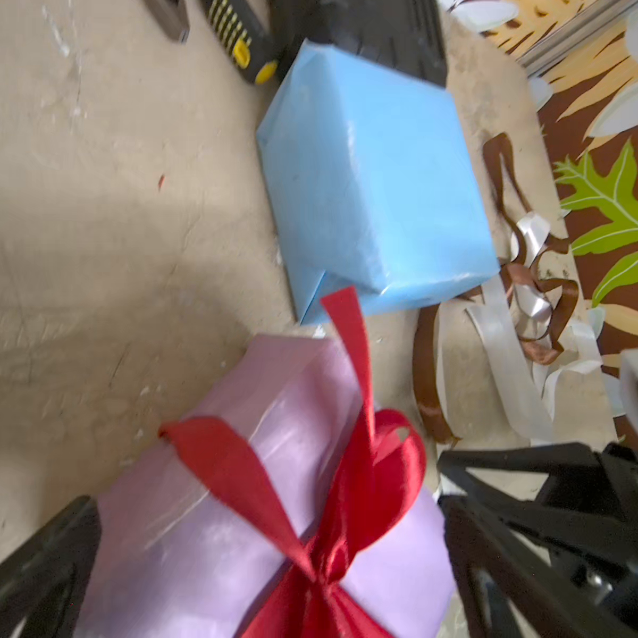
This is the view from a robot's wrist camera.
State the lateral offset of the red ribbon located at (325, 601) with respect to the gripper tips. Right: 1.6cm
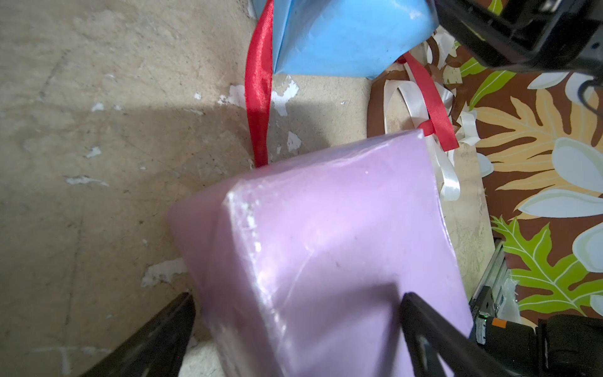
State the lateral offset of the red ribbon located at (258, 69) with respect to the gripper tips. Left: 2.8cm
